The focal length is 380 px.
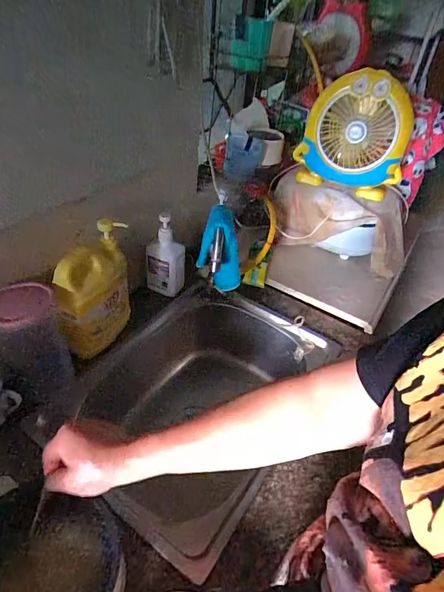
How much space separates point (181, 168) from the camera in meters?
0.951

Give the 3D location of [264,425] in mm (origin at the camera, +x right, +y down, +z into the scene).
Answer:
(44, 133, 387)

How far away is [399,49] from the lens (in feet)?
4.831

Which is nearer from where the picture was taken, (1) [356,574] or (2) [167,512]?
(1) [356,574]

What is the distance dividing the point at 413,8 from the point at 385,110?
3.007 ft

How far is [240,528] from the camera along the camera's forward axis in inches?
21.46

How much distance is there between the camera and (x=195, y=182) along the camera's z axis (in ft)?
3.265

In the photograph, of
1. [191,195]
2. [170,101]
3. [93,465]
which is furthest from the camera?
[191,195]

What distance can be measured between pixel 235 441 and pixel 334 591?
15.3 centimetres

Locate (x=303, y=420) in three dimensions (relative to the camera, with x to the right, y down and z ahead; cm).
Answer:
(8.2, 12.6, 38.1)

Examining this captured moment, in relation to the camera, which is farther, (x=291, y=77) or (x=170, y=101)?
(x=291, y=77)

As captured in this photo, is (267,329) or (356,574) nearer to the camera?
(356,574)

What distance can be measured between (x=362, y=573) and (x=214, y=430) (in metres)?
0.181

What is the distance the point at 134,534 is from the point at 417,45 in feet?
6.264

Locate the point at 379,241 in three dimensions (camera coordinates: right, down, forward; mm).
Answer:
(413, -143, 989)

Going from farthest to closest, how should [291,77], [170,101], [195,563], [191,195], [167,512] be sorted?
[291,77]
[191,195]
[170,101]
[167,512]
[195,563]

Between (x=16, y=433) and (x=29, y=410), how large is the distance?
0.038 metres

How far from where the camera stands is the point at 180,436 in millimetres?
389

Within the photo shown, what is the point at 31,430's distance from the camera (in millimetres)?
609

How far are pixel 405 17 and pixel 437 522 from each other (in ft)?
5.820

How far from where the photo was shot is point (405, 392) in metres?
0.272

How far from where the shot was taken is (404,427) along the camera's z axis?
0.260 m

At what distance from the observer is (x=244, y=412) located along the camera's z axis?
1.275 feet
